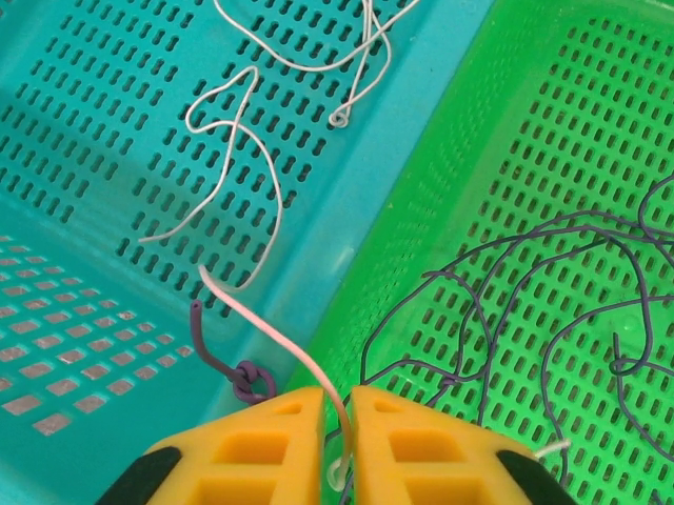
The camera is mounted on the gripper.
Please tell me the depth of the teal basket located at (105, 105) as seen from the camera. 0.218 m
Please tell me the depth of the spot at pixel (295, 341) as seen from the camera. 0.093 m
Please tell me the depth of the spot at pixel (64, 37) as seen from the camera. 0.226 m
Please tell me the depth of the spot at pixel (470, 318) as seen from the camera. 0.191 m
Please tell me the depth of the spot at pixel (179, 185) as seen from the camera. 0.211 m
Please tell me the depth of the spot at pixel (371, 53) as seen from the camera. 0.215 m
